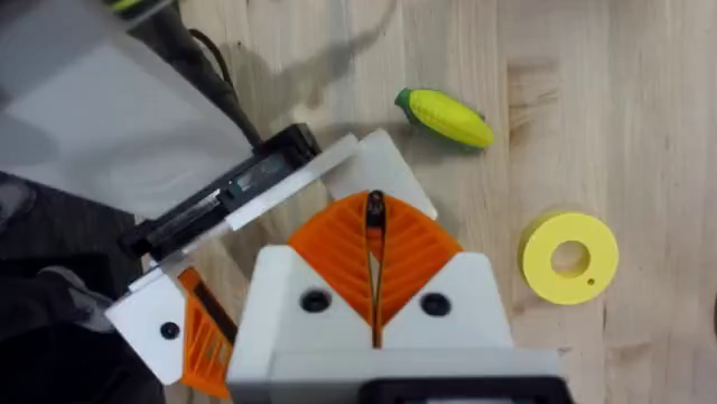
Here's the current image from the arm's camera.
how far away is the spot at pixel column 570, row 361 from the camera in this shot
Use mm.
Approximately 411 mm.

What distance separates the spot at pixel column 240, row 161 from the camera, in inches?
Looks like 7.3 in.

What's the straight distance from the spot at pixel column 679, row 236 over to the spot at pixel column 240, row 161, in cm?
I'd say 41.9 cm.

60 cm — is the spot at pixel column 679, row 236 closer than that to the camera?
yes

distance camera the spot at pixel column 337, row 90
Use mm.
Somewhere near 373 mm.

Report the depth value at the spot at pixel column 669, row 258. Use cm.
Approximately 39.6 cm.

